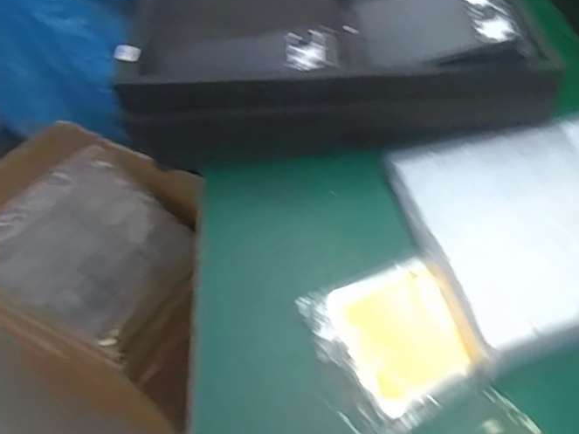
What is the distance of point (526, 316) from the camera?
39.6 cm

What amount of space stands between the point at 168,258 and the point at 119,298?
0.098 metres

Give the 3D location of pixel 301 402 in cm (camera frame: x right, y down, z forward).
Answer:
(1.4, 13.1, 40.9)

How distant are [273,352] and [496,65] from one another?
1.043 feet

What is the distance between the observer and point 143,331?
0.859m

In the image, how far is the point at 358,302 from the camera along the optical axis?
1.419 feet

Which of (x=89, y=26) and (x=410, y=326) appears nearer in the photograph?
(x=410, y=326)

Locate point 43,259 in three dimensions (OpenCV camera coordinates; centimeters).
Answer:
(-38.0, 5.7, 97.8)

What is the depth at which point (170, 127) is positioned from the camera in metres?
0.523

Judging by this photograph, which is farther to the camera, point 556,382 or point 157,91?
point 157,91

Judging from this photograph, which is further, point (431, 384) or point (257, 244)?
point (257, 244)

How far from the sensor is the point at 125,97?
501 mm

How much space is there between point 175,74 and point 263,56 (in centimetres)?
8.0

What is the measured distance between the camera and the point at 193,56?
20.31 inches

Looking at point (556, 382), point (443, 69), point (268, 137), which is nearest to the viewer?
point (556, 382)

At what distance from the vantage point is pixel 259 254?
1.563ft

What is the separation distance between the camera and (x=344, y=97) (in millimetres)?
484

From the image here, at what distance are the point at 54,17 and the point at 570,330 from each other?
3.270 ft

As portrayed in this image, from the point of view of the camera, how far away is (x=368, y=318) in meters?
0.423

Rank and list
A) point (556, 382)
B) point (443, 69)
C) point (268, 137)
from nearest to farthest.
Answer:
1. point (556, 382)
2. point (443, 69)
3. point (268, 137)

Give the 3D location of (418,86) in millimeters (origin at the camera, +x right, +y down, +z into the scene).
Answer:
(122, -123, 466)

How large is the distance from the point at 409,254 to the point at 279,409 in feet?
0.508

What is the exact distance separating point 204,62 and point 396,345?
310mm
